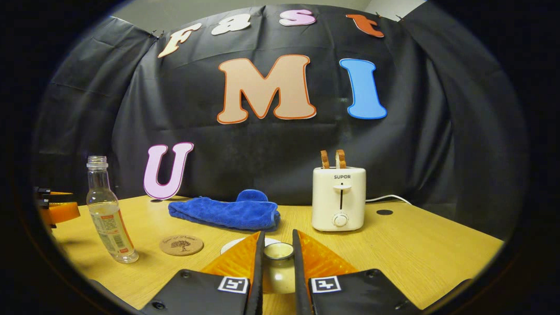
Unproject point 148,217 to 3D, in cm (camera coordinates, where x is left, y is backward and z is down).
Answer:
(41.7, -37.3, 21.2)

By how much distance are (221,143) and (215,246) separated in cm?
46.8

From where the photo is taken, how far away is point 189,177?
27.35 inches

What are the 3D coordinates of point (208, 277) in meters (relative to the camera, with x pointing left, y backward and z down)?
(0.036, -0.056, 0.066)

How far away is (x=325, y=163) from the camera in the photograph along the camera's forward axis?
444 millimetres

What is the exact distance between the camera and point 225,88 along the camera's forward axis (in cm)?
57.7

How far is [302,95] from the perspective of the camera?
0.57 m

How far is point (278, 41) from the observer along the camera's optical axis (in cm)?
57.2

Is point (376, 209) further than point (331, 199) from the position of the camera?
Yes

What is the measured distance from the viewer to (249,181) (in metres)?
0.66

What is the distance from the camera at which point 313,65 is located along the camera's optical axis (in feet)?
1.84

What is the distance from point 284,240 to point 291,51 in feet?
2.46

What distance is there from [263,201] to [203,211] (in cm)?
19.2

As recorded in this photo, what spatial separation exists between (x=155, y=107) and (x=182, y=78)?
23.7 centimetres

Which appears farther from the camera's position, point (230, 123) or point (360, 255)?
point (230, 123)

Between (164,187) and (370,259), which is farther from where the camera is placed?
(164,187)

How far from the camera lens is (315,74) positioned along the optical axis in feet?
1.85
